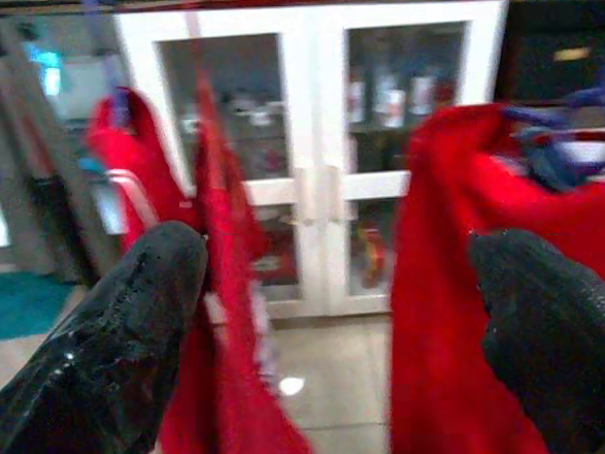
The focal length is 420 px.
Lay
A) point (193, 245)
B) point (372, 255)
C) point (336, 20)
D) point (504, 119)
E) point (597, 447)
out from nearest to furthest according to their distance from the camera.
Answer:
1. point (597, 447)
2. point (193, 245)
3. point (504, 119)
4. point (336, 20)
5. point (372, 255)

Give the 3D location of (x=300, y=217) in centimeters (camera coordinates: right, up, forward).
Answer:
(-0.3, 2.4, 102.7)

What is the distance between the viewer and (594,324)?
0.064 meters

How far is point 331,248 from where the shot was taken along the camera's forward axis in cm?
107.5

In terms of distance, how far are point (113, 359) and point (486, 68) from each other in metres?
0.940

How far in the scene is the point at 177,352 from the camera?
3.10 inches

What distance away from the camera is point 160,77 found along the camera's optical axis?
0.833 meters

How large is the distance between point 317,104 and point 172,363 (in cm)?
85.0

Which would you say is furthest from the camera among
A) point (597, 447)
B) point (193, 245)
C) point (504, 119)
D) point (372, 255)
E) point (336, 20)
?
point (372, 255)

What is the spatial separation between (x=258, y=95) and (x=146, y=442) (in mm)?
888

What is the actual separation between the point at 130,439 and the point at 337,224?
0.975 metres

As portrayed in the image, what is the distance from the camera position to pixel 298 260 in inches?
43.82

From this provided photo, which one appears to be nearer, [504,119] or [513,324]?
[513,324]

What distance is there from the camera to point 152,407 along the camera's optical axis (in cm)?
7.1

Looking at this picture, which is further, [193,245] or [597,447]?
[193,245]

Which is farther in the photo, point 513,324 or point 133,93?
point 133,93

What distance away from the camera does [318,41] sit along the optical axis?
808mm

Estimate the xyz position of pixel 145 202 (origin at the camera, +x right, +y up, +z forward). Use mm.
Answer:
(-120, 19, 320)

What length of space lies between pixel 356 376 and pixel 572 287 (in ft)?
3.330

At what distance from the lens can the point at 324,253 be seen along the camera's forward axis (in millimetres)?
1086

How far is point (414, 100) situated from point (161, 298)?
935 millimetres

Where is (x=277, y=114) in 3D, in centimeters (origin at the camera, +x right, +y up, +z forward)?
(-5.4, 25.2, 91.6)

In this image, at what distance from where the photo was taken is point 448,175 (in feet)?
1.014
